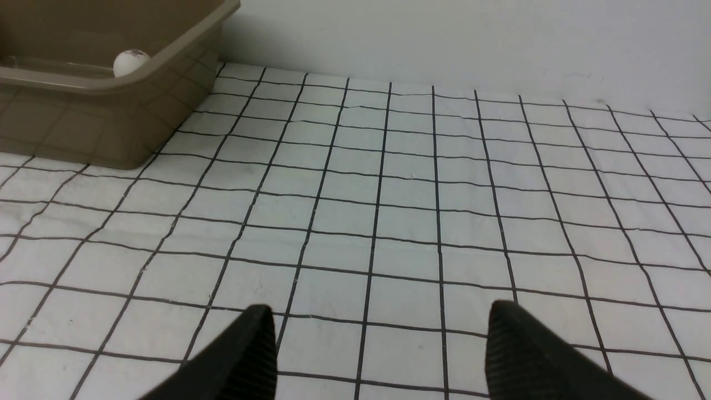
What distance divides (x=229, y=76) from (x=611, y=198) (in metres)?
0.412

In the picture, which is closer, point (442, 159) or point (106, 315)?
point (106, 315)

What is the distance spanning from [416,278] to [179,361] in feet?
0.503

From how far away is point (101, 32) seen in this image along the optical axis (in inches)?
21.14

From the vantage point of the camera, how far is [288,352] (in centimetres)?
28.8

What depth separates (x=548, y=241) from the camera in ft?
1.240

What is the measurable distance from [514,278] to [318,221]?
147 millimetres

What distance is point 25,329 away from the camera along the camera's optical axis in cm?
29.0

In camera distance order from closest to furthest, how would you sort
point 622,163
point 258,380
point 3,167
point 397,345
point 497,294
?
point 258,380 → point 397,345 → point 497,294 → point 3,167 → point 622,163

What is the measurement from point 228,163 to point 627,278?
12.71 inches

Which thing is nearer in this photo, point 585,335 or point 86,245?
point 585,335

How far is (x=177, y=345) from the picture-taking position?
28.8cm

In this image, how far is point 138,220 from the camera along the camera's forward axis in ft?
1.210

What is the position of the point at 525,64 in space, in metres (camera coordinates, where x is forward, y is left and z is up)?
(0.552, -0.174, 0.158)

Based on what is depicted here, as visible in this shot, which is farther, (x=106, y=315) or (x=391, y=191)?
(x=391, y=191)

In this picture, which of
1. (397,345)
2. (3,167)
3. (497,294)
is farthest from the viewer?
(3,167)

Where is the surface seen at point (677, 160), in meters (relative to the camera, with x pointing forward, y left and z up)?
(0.479, -0.295, 0.046)

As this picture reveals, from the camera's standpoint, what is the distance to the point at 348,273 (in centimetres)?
33.8

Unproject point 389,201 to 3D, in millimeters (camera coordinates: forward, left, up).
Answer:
(404, -19, 6)

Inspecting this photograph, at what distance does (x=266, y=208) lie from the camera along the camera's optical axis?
388 mm

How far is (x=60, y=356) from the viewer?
27.8 centimetres

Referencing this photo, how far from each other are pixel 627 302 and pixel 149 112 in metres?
0.376

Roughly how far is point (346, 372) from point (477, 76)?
1.306 ft
